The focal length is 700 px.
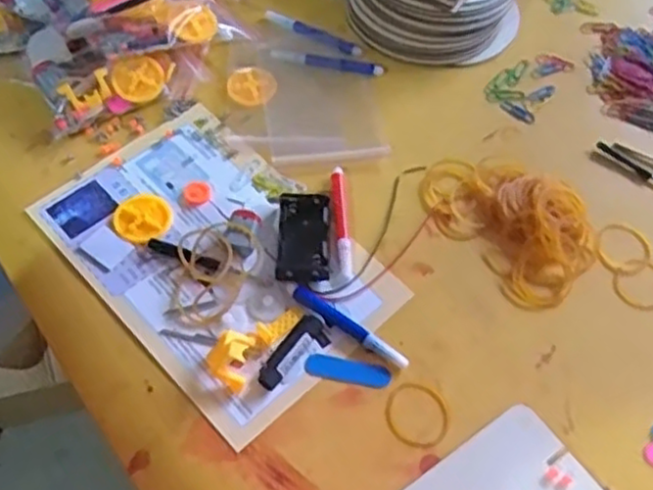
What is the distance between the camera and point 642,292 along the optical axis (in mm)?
431

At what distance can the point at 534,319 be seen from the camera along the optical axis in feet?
1.38

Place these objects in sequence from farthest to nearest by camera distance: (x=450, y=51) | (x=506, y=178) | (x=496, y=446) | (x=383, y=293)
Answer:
(x=450, y=51)
(x=506, y=178)
(x=383, y=293)
(x=496, y=446)

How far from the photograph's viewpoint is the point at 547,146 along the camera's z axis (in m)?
0.49

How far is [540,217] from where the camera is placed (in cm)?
44.3

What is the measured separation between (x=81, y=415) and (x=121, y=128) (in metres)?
0.78

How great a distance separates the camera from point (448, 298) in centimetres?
42.5

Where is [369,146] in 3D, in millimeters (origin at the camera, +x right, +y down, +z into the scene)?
(29, -67, 479)

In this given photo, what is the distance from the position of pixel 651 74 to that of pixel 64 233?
430mm

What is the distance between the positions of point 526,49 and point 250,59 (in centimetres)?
21.3

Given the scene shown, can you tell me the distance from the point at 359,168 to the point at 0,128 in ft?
0.80

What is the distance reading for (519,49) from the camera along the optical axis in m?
0.54

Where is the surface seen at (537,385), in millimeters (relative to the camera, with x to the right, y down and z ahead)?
(120, 79, 397)

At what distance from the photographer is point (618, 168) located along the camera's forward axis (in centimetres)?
48.3

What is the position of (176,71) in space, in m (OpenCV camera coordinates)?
(-0.107, -0.124, 0.500)

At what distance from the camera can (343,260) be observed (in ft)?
1.40

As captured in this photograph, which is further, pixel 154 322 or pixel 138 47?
pixel 138 47

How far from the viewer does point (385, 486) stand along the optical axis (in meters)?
0.36

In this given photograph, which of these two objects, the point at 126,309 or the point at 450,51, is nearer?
the point at 126,309

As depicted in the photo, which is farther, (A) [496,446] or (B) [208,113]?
(B) [208,113]

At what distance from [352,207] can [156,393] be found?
16.7cm

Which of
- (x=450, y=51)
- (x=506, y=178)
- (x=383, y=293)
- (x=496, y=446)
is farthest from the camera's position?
(x=450, y=51)

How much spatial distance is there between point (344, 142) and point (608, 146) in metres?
0.19
